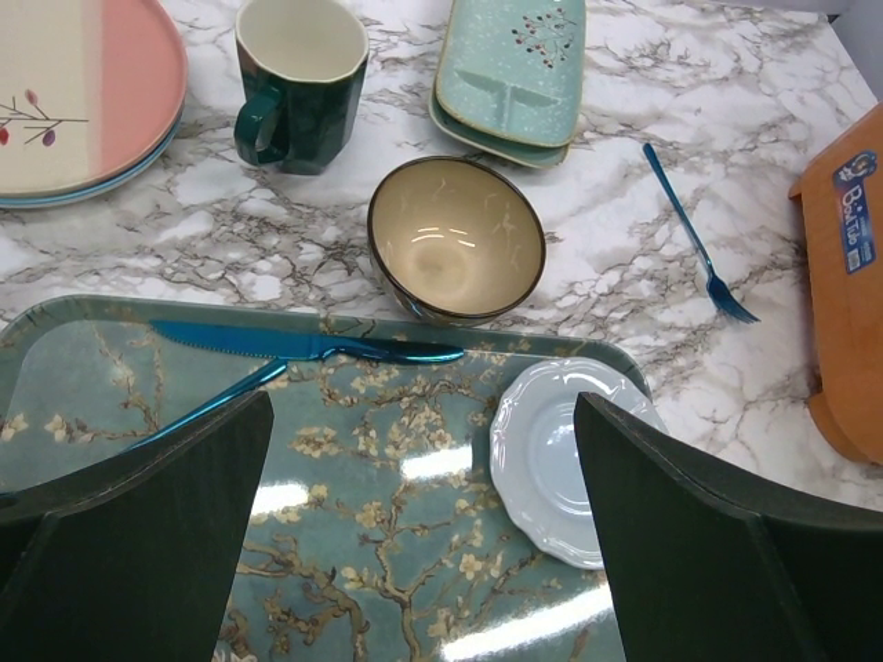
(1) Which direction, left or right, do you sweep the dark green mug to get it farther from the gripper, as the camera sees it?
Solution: Left.
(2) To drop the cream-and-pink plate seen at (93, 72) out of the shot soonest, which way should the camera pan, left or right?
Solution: Right.
